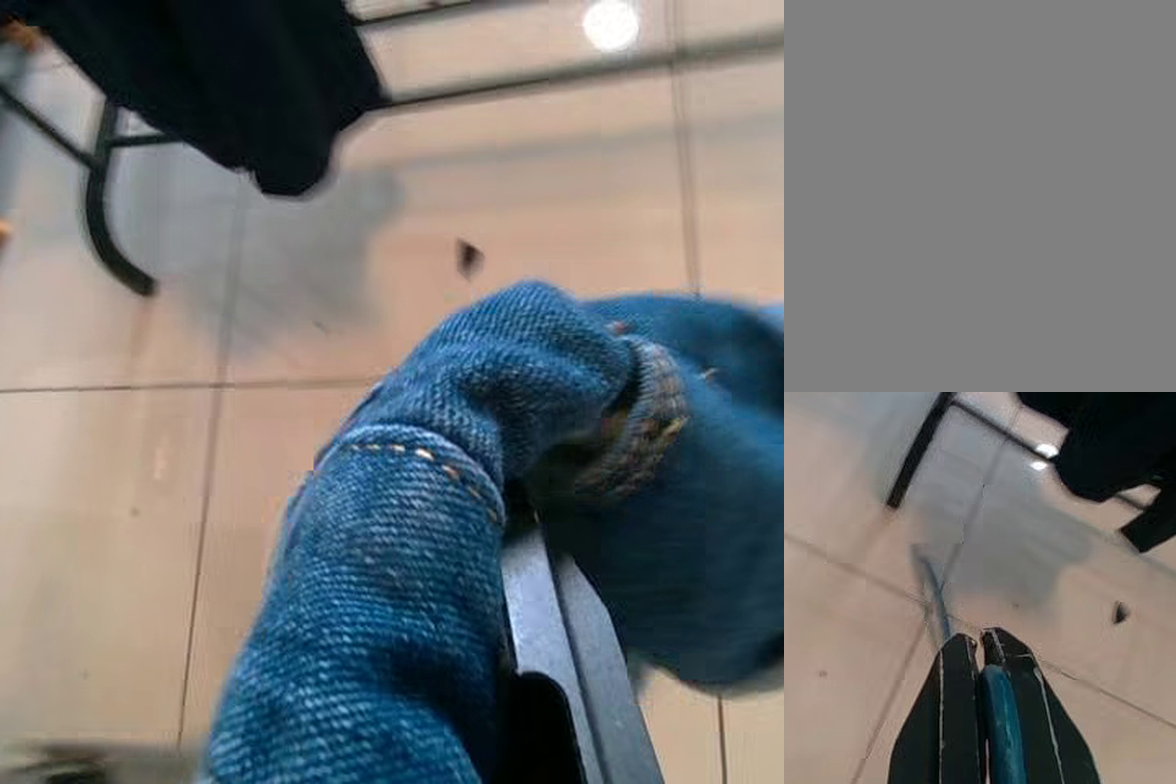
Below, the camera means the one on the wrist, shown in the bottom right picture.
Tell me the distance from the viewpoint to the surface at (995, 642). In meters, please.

0.102 m.

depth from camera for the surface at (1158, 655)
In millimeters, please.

906 mm.

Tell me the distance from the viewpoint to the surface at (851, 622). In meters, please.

0.747 m.

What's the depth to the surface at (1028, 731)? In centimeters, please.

7.8 cm.

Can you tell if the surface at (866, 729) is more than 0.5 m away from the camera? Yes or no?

Yes.

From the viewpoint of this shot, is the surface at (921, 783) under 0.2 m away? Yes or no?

Yes.

